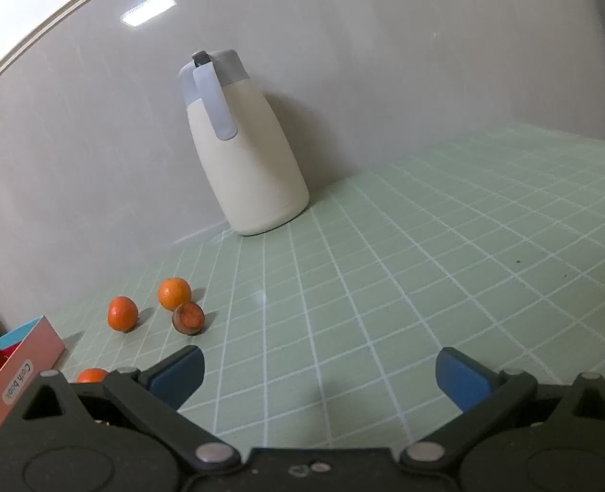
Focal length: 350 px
The distance between the lens and the spot at (295, 197) is 49.3 cm.
Comparing the spot at (298, 263) and the spot at (337, 208), the more distant object is the spot at (337, 208).
The camera is separated from the spot at (457, 50) by 52.3 cm.
Seen from the camera, the spot at (493, 220) lies at a depth of 28.5 cm.
The distance between the lens and the spot at (378, 287) is 26.6 cm.
The camera depth at the spot at (231, 329) is 29.5 cm.
